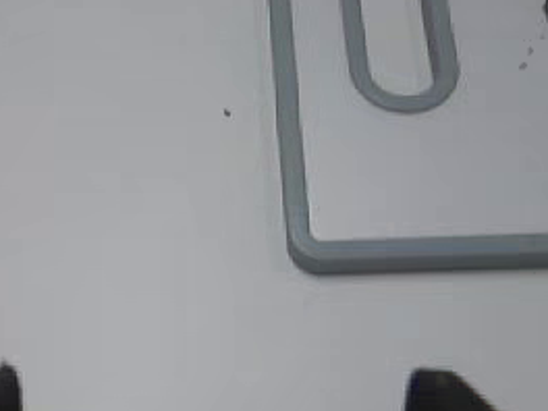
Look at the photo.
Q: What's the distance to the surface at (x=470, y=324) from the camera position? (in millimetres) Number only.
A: 345
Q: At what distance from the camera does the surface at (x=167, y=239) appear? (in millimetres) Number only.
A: 357
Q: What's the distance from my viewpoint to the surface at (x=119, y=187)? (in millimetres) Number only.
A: 366
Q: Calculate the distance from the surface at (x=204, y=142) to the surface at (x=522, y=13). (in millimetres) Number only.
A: 130
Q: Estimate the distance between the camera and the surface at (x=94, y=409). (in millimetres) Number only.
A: 330
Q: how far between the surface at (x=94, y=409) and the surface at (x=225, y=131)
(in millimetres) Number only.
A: 112
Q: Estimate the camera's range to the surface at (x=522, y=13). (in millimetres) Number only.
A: 394
